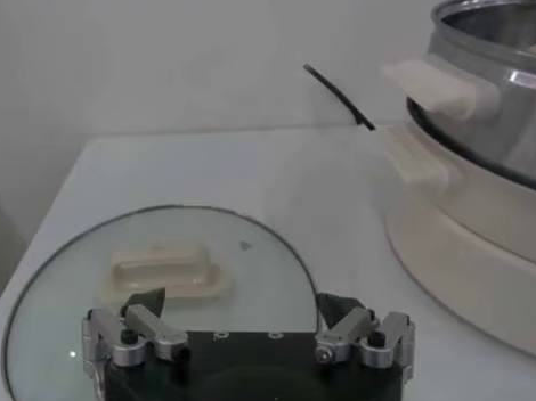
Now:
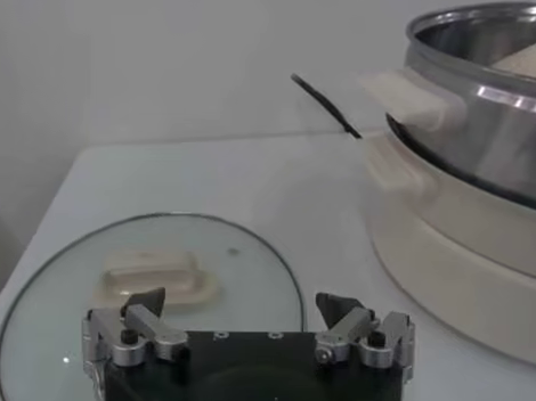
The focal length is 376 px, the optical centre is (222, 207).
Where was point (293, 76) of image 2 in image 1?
[306, 66]
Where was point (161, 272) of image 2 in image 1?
[172, 266]
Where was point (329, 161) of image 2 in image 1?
[341, 154]
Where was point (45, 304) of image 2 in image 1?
[52, 298]
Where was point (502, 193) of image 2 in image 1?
[534, 185]
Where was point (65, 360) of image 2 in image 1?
[72, 354]
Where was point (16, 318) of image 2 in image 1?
[23, 311]
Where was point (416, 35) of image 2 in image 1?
[443, 20]
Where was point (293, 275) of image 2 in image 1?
[307, 269]
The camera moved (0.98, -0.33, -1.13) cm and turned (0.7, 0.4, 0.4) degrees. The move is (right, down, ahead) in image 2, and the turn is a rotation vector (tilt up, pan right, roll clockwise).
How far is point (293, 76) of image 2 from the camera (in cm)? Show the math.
Same point in image 1: (306, 66)
Lens distortion: small
With the camera's turn undone = (306, 66) rotated by (-0.7, -0.4, -0.4) degrees = (302, 71)
Disparity in x = 302 − 293 = 9 px, too small to triangulate
Estimated depth ≈ 57.4 cm
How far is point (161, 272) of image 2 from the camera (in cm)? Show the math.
Same point in image 1: (172, 266)
Lens distortion: small
With the camera's turn undone = (172, 266) rotated by (-0.7, -0.4, -0.4) degrees = (170, 271)
Disparity in x = 170 − 161 = 9 px, too small to triangulate
Estimated depth ≈ 33.4 cm
